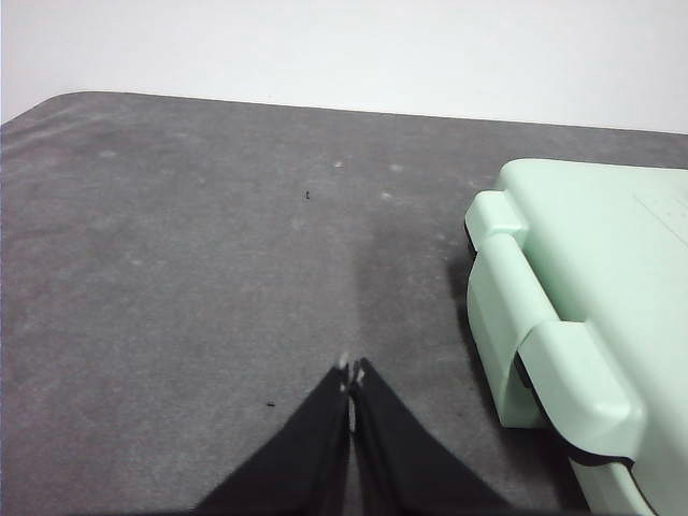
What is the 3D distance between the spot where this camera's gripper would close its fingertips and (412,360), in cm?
17.3

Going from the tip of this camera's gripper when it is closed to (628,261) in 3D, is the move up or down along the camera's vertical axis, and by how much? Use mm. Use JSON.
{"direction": "up", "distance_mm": 28}

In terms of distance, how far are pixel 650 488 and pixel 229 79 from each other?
650mm

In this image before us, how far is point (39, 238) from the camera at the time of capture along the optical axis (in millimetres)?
365

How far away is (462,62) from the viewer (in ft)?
2.171

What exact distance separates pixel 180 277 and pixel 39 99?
510 mm

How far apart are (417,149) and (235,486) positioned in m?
0.539

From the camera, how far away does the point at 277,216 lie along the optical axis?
419 millimetres

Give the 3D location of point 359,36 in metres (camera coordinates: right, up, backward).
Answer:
(0.010, 0.290, -0.638)

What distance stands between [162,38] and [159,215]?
13.69 inches

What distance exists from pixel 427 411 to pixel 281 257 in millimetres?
165

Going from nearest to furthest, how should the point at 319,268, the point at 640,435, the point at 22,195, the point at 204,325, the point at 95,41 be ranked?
the point at 640,435 → the point at 204,325 → the point at 319,268 → the point at 22,195 → the point at 95,41

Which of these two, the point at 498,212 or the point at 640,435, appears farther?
the point at 498,212

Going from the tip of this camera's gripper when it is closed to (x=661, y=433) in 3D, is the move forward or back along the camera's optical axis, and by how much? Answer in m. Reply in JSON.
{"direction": "forward", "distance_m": 0.036}

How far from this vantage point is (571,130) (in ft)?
2.241

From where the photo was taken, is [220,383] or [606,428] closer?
[606,428]

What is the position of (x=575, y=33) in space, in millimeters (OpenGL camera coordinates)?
(293, 295, -644)

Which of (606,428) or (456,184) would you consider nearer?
(606,428)

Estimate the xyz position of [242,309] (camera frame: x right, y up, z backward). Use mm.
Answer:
(-71, -33, -315)

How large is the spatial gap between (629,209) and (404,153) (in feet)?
1.048

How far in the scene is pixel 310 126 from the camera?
619 mm

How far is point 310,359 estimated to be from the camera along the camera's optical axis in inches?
11.18

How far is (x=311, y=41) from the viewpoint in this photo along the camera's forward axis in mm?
641

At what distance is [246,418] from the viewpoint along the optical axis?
24.7 cm

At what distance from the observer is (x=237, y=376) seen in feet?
0.882

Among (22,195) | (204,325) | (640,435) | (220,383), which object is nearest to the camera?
(640,435)

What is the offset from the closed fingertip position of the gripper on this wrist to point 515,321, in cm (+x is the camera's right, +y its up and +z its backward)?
(7.3, 0.1, -9.8)
